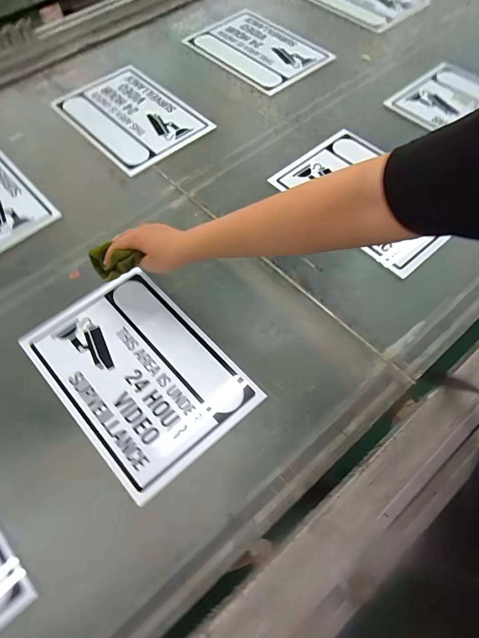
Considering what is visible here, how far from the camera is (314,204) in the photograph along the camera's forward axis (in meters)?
0.358

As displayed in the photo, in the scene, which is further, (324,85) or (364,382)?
(324,85)

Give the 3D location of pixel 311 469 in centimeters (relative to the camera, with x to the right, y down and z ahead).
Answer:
(10.6, 22.8, 43.3)

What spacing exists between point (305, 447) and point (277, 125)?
75.9 centimetres

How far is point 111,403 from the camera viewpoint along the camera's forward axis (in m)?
0.470

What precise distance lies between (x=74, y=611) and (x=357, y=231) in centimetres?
55.0

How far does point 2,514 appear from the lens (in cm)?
37.7

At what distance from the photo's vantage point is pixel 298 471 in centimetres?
43.0

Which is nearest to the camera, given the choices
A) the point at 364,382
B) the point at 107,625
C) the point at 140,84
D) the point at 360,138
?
the point at 107,625

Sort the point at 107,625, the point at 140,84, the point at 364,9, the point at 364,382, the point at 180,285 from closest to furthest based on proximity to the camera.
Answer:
the point at 107,625 → the point at 364,382 → the point at 180,285 → the point at 140,84 → the point at 364,9

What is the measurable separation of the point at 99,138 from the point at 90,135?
0.022 m

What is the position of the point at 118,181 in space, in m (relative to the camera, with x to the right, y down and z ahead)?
(-0.259, -0.265, 0.742)

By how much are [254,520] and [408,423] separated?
279 millimetres

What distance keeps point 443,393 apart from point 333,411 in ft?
0.583

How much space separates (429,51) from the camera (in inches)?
41.41

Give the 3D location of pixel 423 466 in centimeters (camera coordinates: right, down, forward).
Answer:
(25.6, 21.4, 42.3)

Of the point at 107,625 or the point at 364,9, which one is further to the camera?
the point at 364,9

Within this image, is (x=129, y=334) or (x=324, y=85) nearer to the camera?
(x=129, y=334)

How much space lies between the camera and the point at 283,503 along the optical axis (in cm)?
40.3

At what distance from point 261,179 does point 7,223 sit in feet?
1.737

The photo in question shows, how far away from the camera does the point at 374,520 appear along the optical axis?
1.242 feet

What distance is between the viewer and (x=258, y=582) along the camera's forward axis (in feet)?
1.131

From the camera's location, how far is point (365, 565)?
339 mm
